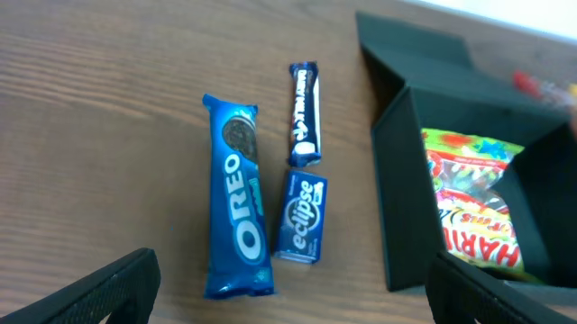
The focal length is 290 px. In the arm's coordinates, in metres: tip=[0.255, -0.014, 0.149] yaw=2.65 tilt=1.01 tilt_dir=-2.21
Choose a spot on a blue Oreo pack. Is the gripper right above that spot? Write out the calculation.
Blue Oreo pack: at (239, 264)
Spot straight below the gripper: (242, 307)
Gap right in the picture ~ -0.008 m
Gap up in the picture ~ 0.025 m
Picture right, in the arm's axes = (cos(yaw), sin(yaw)) = (cos(2.65), sin(2.65)) = (-0.882, 0.472)
Picture up, in the arm's axes = (-sin(yaw), cos(yaw)) = (-0.472, -0.882)
Move = gap right * picture right + gap up * picture up = -0.008 * (-0.882, 0.472) + 0.025 * (-0.472, -0.882) = (-0.005, -0.026) m
Target = tip + move = (0.255, -0.014) + (-0.005, -0.026) = (0.250, -0.040) m
Distance to move = sqrt((-0.005)**2 + (-0.026)**2) = 0.026 m
Lined up (within 0.02 m)? 0.026 >= 0.02, so no
